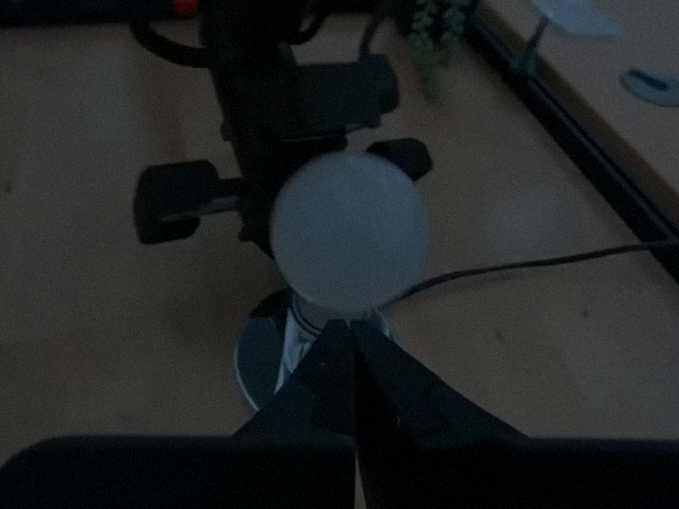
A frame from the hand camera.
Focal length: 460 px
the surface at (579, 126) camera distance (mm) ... 448
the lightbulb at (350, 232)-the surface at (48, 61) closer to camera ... lightbulb at (350, 232)
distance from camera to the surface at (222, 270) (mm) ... 312
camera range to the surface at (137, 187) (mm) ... 227
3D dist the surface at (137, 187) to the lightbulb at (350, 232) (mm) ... 130
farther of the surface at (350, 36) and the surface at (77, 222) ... surface at (350, 36)
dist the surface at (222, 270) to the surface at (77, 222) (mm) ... 114
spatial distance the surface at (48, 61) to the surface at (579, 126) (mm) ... 515
